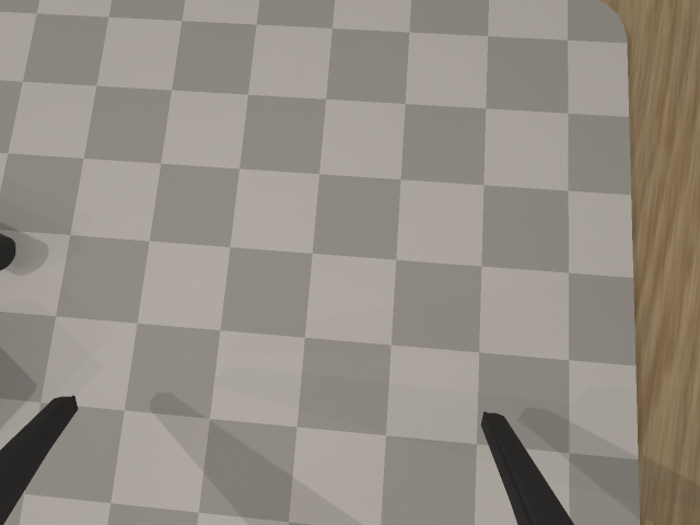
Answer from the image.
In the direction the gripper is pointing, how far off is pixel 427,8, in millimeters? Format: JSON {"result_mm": 76}
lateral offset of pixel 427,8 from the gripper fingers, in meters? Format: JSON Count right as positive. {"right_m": 0.039}
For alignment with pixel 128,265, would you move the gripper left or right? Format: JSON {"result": "left"}
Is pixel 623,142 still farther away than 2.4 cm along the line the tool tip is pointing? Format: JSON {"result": true}
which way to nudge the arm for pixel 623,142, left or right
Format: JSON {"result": "right"}
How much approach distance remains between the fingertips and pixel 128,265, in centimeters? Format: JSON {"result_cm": 3.3}
